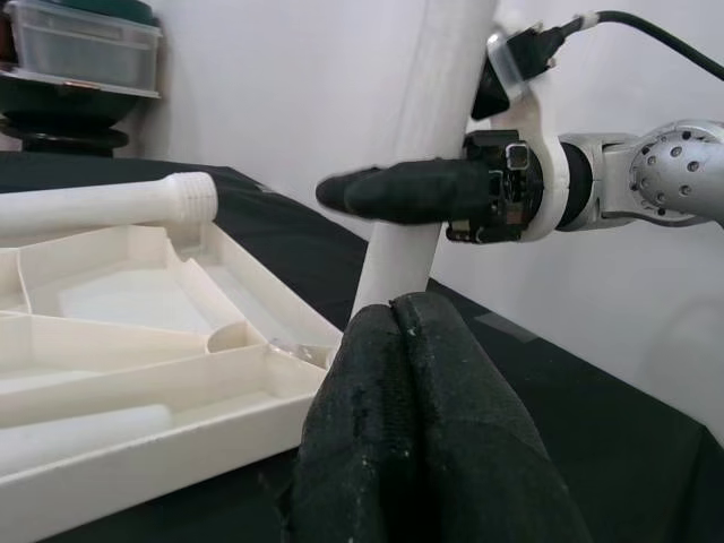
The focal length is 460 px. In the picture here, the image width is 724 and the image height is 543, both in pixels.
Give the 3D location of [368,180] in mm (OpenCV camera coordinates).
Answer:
(1, -41, 215)

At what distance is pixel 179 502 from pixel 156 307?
7.00 inches

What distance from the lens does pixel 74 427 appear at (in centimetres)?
21.1

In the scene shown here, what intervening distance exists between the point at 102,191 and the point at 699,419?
0.553 metres

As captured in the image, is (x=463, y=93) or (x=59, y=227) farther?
(x=59, y=227)

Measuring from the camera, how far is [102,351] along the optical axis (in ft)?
0.905

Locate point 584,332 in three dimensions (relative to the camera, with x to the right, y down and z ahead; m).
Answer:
(0.216, 0.064, 0.449)

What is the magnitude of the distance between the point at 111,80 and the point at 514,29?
103.1cm

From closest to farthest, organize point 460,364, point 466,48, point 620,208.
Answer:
point 460,364 → point 466,48 → point 620,208

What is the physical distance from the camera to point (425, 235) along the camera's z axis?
0.235 m

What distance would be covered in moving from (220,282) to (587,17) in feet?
1.114

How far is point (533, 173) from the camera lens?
244mm

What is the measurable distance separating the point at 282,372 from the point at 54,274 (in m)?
0.214

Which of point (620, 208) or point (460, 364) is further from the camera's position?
point (620, 208)

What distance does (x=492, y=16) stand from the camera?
21.4 cm

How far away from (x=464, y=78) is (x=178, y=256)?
325 mm

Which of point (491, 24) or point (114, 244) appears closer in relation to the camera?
point (491, 24)

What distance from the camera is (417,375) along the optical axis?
0.068 meters

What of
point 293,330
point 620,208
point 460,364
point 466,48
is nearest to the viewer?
point 460,364

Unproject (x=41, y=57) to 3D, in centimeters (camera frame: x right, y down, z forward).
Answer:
(-65.5, -42.3, 91.3)

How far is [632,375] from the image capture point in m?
0.423

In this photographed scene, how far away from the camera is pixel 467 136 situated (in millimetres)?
252

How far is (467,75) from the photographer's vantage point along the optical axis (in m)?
0.219
